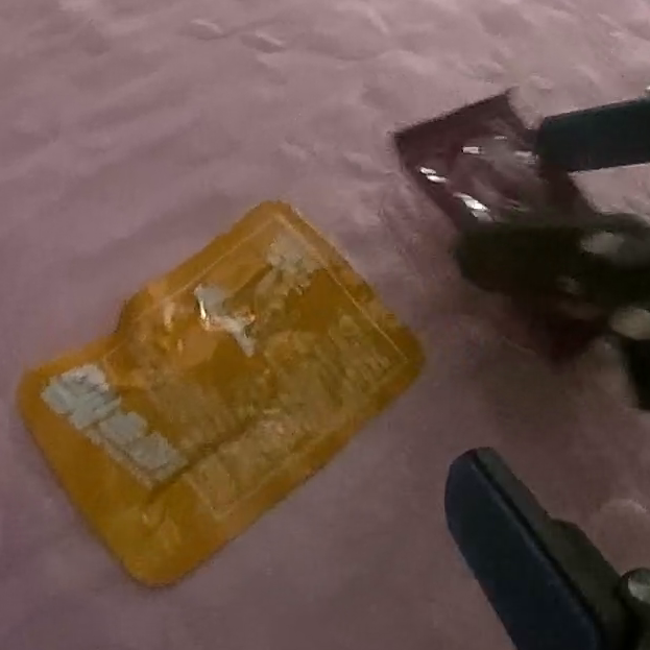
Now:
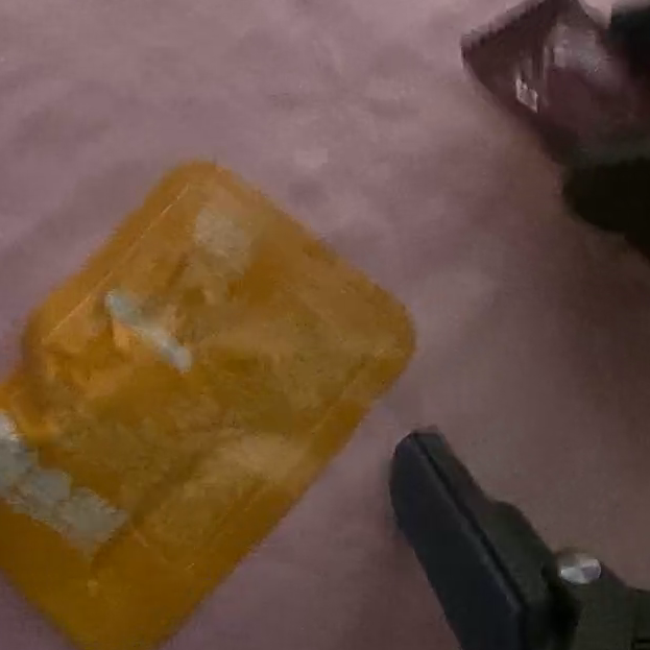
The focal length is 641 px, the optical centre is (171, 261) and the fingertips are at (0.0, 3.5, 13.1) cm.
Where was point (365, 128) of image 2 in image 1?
[407, 201]
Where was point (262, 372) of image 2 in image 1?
[306, 369]
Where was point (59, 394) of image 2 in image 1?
[149, 357]
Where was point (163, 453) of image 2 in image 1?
[221, 417]
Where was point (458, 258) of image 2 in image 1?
[467, 310]
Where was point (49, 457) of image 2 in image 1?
[131, 404]
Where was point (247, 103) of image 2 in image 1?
[322, 165]
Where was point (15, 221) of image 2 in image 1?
[126, 218]
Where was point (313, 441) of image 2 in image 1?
[336, 429]
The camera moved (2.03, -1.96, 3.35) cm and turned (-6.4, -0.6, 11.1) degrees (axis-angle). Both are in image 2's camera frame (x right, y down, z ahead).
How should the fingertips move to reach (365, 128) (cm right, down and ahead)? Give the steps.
In image 1: (407, 201)
Lens distortion: small
Without the rotation = (407, 201) rotated by (6.4, 0.6, -11.1) degrees = (396, 81)
Parallax in y = 81 - 128 = -47 px
Pixels from centre = 81 - 261 = -180 px
Depth = (focal length * move down - pixels from centre * move ahead) / parallax = (641 * (-1.96) - (-180) * 3.35) / (-47) = (-1256.36 - (-603)) / (-47) = -653.36 / (-47) = 13.9 cm
Right of the camera: about 4.4 cm
Down from the camera: about -3.0 cm
Offset = (right, down, depth) - fingertips = (4.4, -3.0, 13.9) - (0.0, 3.5, 13.1) = (4.4, -6.5, 0.8) cm
Between the fingers? no
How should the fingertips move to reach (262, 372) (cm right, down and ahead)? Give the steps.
In image 1: (306, 369)
Lens distortion: small
Without the rotation = (306, 369) rotated by (6.4, 0.6, -11.1) degrees = (323, 269)
Parallax in y = 269 - 372 = -103 px
Pixels from centre = 269 - 261 = 8 px
Depth = (focal length * move down - pixels from centre * move ahead) / parallax = (641 * (-1.96) - 8 * 3.35) / (-103) = (-1256.36 - 26.8) / (-103) = -1283.16 / (-103) = 12.5 cm
Right of the camera = (x - centre x) * depth / focal length = (262 - 171) * 12.5 / 641 = 1.8 cm
Down from the camera = (y - centre y) * depth / focal length = (372 - 261) * 12.5 / 641 = 2.2 cm
Offset = (right, down, depth) - fingertips = (1.8, 2.2, 12.5) - (0.0, 3.5, 13.1) = (1.8, -1.3, -0.6) cm
Between the fingers? maybe
